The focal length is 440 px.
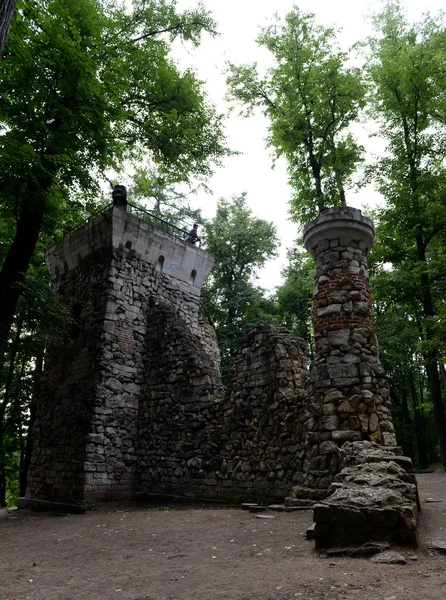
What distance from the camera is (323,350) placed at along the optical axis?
7328mm

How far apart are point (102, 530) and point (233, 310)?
694 inches

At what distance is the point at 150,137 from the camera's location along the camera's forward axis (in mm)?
12625

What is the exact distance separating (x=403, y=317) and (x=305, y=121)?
27.3ft

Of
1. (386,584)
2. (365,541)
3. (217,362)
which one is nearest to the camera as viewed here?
(386,584)

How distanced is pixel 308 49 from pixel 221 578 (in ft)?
58.8

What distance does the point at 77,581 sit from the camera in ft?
13.3

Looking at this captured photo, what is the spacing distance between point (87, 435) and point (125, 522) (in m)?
3.29

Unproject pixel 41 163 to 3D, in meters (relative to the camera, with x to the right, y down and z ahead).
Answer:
(-3.65, -2.75, 8.82)

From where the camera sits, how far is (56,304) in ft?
31.4

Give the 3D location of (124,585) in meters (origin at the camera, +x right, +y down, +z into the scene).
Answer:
(-0.85, 2.48, 3.80)

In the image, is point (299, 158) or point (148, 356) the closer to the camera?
point (148, 356)

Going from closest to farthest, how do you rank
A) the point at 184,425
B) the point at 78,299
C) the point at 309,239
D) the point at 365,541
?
1. the point at 365,541
2. the point at 309,239
3. the point at 184,425
4. the point at 78,299

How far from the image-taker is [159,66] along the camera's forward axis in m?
12.1

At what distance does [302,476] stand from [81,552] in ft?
12.2

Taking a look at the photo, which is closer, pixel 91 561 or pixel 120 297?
pixel 91 561

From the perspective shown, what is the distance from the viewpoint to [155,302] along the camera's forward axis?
1251 centimetres

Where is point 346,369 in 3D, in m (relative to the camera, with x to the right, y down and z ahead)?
(1.98, 1.11, 7.02)

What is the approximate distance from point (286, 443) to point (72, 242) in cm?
887

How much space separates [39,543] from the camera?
250 inches

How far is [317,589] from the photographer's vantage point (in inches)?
124

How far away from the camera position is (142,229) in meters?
12.6

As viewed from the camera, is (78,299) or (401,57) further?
(401,57)
